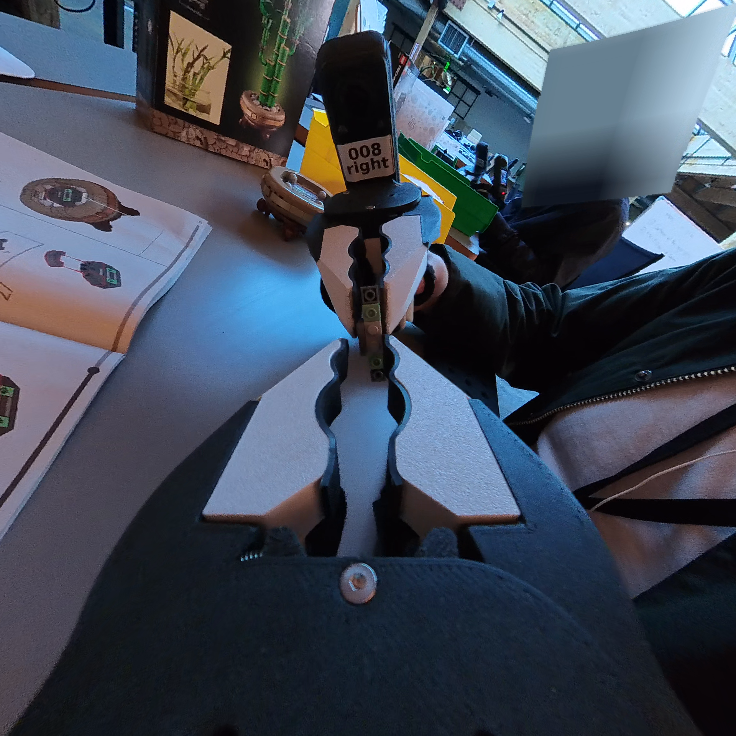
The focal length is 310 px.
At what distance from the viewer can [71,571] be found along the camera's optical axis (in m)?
0.120

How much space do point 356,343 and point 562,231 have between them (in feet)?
2.967

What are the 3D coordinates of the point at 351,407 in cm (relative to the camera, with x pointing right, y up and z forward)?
(-1.3, -3.3, 25.4)

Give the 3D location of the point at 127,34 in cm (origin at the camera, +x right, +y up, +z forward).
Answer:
(-149.3, 207.3, 192.0)

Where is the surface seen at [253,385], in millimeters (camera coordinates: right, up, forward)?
(-81, -12, 220)

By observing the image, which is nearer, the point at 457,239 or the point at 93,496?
the point at 93,496

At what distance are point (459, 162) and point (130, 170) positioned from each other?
5.523ft

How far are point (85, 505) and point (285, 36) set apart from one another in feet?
1.782

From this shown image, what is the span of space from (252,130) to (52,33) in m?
0.292

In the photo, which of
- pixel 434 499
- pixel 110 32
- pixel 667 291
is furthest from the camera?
pixel 110 32

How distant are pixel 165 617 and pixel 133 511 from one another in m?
0.126

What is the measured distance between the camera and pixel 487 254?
1044mm

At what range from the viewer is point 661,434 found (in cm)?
23.9

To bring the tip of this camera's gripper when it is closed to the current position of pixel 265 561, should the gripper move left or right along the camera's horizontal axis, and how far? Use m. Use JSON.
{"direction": "left", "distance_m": 0.017}

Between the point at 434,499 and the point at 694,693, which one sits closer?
the point at 434,499

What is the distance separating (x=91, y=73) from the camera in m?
0.405

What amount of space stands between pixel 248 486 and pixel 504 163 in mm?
1407

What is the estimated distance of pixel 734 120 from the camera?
4.148 metres

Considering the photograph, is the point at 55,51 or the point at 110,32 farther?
the point at 110,32

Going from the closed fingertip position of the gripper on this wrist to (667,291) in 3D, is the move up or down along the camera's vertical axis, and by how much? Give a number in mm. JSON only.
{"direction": "up", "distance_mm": 61}

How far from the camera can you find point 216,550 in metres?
0.058

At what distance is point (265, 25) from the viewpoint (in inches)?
14.63

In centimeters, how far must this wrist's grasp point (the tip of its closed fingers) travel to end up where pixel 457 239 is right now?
76.4

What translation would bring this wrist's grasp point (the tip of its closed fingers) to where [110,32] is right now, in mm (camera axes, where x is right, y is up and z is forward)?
(-1398, 1807, 1525)

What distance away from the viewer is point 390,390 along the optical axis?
0.105 meters

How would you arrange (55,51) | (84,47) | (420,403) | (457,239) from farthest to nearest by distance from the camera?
(457,239), (84,47), (55,51), (420,403)

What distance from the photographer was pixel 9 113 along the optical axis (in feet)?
0.902
